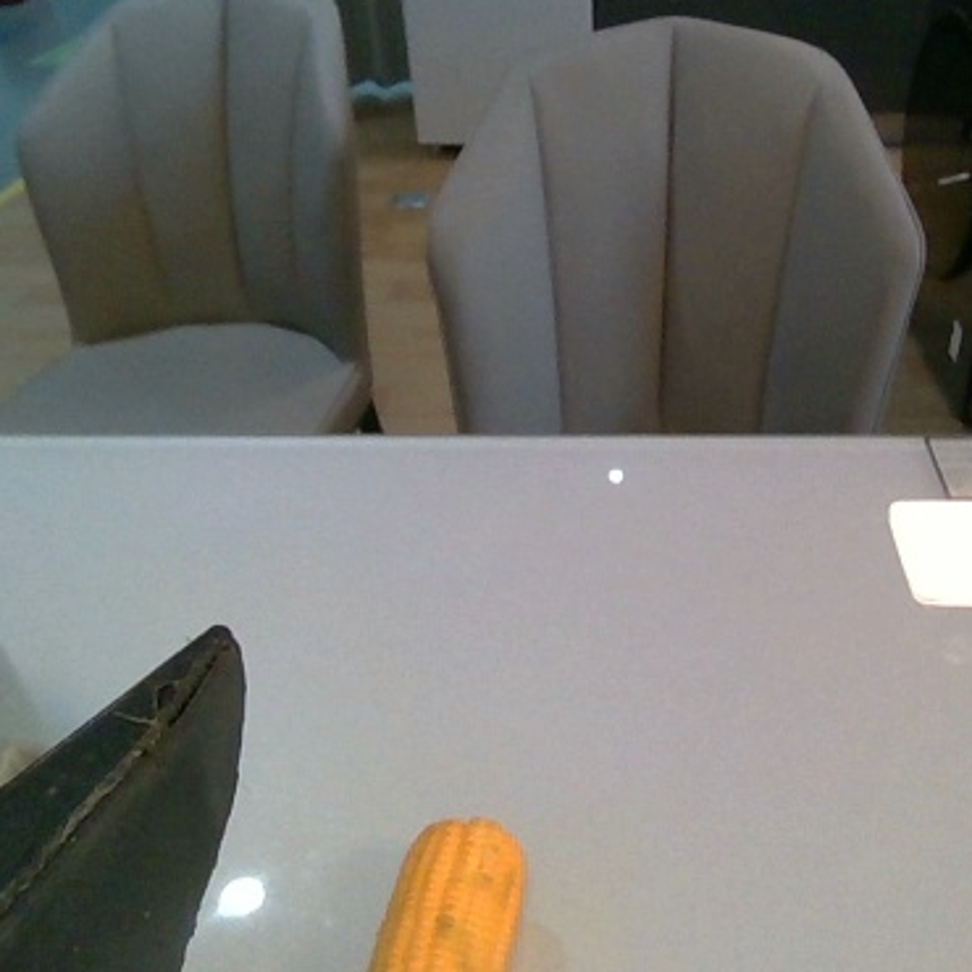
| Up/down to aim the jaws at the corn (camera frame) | down |
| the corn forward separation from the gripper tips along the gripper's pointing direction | 148mm |
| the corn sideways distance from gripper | 61mm left |
